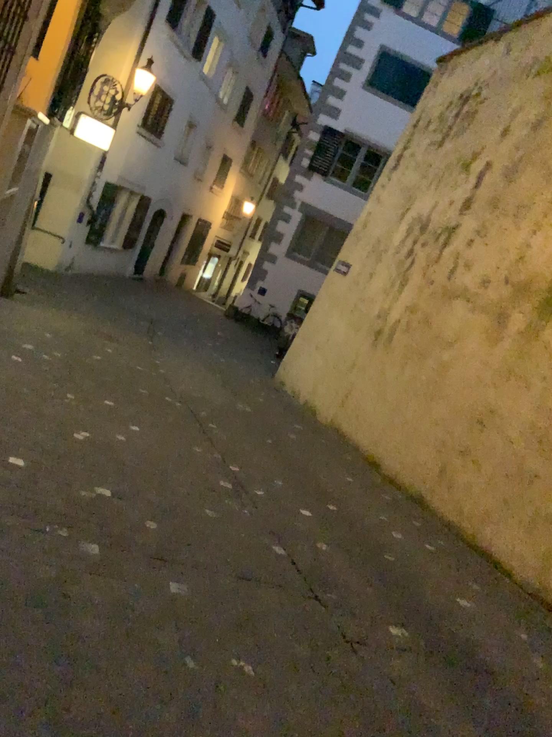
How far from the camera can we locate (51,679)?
1893 millimetres

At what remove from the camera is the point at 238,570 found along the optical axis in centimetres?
336

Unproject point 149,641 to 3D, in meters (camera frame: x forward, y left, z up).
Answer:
(2.31, 0.47, -1.06)

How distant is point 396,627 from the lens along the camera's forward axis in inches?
135

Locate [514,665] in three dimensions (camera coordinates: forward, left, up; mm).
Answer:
(3494, -1365, -1734)

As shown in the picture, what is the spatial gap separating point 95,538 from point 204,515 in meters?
1.11

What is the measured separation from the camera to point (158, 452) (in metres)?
4.89

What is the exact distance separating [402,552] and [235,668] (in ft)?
8.92

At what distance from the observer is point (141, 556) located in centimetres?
299

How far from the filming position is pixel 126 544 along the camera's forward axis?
304cm

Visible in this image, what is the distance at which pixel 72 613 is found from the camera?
2.26 m

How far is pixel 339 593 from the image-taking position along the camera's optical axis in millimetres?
3611

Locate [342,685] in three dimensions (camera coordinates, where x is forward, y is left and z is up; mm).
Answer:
(2623, -286, -1388)

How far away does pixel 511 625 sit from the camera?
417 centimetres
